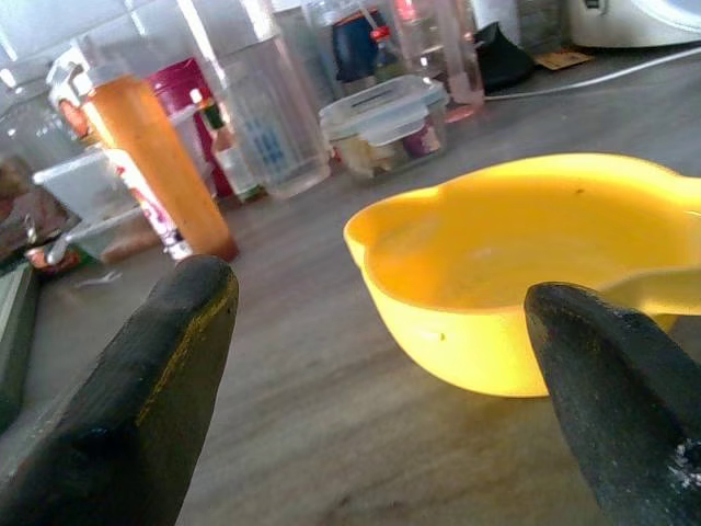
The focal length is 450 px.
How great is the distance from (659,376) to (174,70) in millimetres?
560

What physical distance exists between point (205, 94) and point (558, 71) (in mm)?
395

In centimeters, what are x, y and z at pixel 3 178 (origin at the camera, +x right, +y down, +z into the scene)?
(-45.0, -10.8, 56.7)

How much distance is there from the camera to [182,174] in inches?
13.47

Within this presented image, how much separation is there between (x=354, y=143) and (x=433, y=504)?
296 millimetres

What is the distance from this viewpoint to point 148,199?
33.7 centimetres

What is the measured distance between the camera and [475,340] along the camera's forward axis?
136mm

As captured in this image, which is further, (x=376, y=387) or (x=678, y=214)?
(x=376, y=387)

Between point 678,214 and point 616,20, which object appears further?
point 616,20

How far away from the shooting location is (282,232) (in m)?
0.39

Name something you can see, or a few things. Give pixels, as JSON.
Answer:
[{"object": "yellow bowl", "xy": [515, 263]}]

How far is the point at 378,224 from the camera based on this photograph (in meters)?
0.21

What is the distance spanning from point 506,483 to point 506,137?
1.056 ft

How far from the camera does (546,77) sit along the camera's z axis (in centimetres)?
50.4

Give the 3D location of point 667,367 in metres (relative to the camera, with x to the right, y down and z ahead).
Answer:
(0.044, 0.015, 0.062)

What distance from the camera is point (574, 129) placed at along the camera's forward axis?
1.161ft

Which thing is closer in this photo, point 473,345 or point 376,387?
point 473,345

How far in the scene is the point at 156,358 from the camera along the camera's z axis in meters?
0.06
